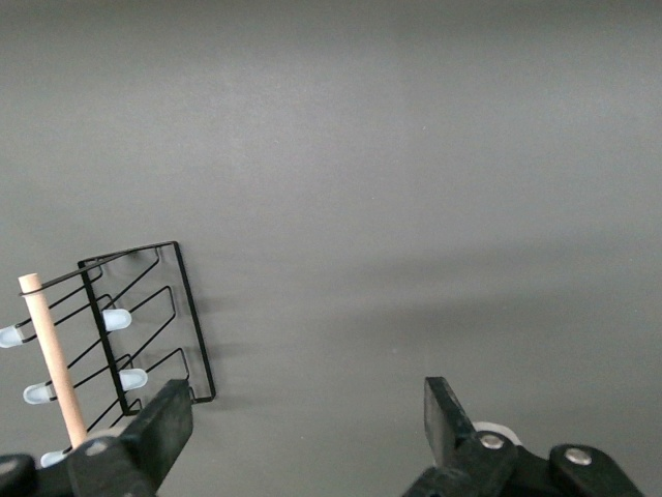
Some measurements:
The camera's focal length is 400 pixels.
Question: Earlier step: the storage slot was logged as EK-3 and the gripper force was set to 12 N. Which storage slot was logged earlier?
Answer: The storage slot was logged as EK-3.

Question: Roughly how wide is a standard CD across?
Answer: About 12 centimetres

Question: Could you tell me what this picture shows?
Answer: A black wire rack with a pale wooden bar and white-tipped prongs sits at the left on a plain grey surface, with black gripper fingers at the bottom edge.

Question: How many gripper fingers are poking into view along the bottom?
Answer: Two gripper fingers are in view.

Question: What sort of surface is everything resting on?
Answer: A plain, smooth grey surface

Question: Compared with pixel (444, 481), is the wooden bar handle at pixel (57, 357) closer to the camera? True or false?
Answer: false

